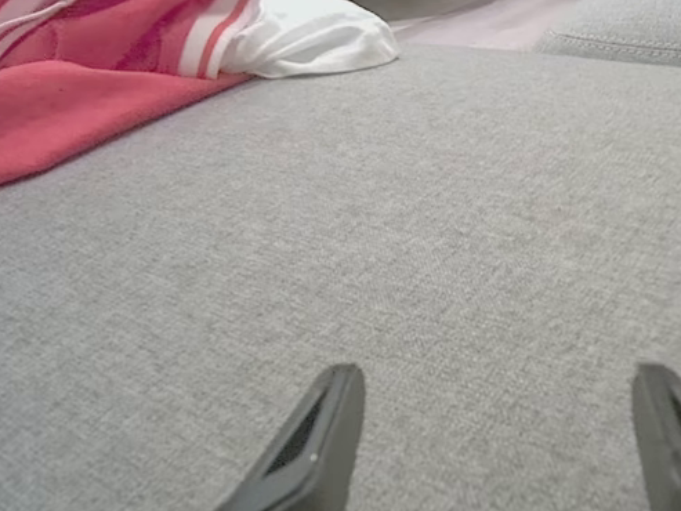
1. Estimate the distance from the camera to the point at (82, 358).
6.5 in
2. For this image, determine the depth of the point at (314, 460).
3.4 in
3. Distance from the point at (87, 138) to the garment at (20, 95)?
1.0 in
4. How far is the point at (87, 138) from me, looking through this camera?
10.8 in
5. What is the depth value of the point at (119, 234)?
8.3 in
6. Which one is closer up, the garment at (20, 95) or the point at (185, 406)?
the point at (185, 406)
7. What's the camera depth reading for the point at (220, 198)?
8.7 in
